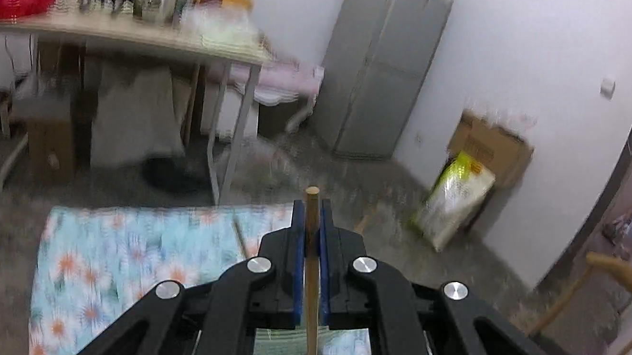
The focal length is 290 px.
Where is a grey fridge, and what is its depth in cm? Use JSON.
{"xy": [396, 4], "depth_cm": 179.5}
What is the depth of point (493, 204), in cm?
169.6
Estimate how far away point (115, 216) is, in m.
0.411
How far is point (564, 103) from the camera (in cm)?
131.4
